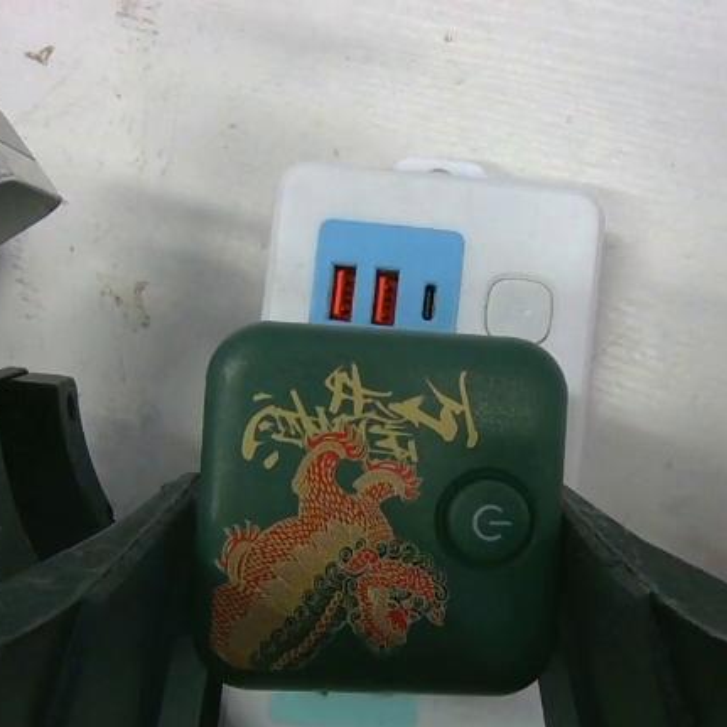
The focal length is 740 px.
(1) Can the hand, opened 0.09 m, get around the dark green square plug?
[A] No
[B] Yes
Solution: [B] Yes
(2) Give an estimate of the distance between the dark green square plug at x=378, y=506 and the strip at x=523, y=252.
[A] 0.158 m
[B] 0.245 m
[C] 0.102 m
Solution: [C] 0.102 m
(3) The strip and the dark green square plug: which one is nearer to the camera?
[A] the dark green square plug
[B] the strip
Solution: [A] the dark green square plug
